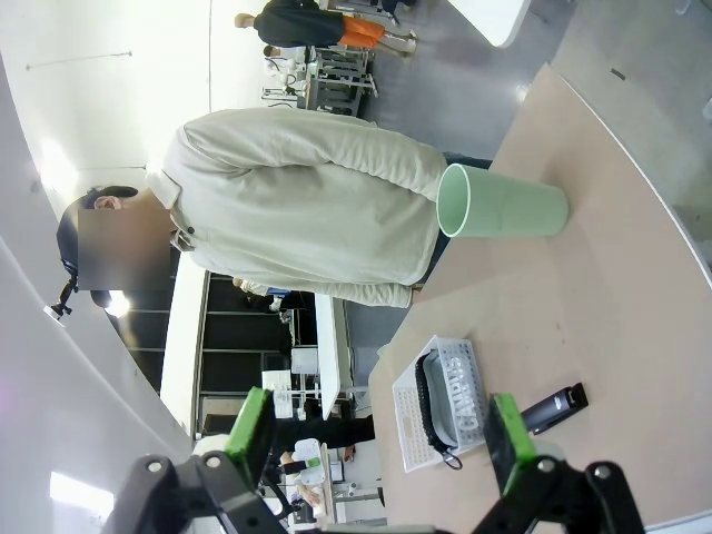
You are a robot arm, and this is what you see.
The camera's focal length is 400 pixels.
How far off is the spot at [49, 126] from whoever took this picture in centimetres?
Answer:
About 411 cm
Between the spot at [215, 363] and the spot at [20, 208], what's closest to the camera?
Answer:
The spot at [20, 208]
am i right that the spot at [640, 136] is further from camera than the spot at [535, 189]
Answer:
Yes
